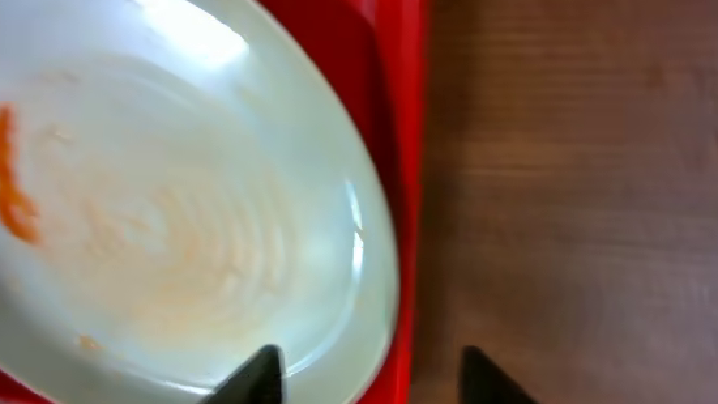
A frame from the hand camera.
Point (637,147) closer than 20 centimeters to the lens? Yes
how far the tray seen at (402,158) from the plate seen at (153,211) Around 8.8 centimeters.
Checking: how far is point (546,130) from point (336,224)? Roughly 6.6 centimeters in a straight line.
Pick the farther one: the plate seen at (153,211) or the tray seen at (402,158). The plate is deeper.
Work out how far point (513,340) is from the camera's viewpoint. Depth: 14.2 centimeters.
